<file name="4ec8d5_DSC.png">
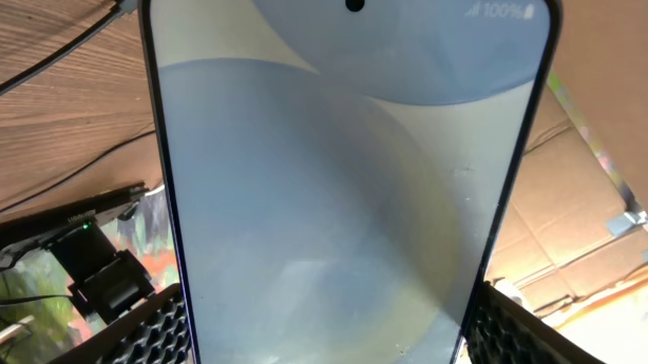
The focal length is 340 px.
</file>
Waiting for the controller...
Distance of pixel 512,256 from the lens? approximately 92.4 cm
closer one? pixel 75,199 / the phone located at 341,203 the phone located at 341,203
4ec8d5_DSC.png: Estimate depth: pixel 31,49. approximately 20.2 cm
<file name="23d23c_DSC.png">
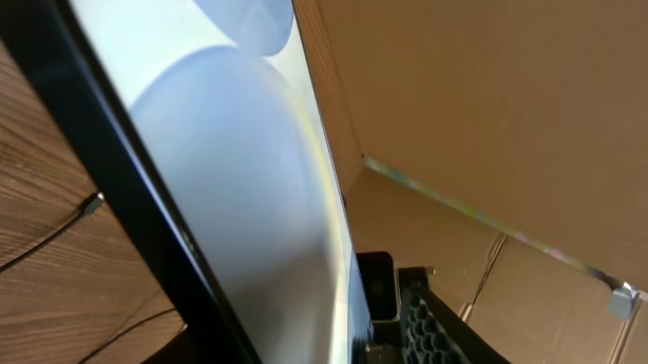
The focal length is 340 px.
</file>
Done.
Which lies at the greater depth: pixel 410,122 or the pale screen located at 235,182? pixel 410,122
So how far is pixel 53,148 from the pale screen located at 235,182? approximately 33.4 cm
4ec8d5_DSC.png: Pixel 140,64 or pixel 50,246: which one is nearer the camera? pixel 140,64
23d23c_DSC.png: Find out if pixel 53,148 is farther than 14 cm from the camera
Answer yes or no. yes
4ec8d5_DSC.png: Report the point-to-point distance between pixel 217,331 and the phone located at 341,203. approximately 5.0 cm
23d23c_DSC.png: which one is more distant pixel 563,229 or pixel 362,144 pixel 362,144
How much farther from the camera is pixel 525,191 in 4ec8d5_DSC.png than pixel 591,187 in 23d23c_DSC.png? 32.2 cm
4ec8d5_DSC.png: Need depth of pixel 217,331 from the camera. approximately 9.2 cm
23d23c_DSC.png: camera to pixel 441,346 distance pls approximately 6.3 cm
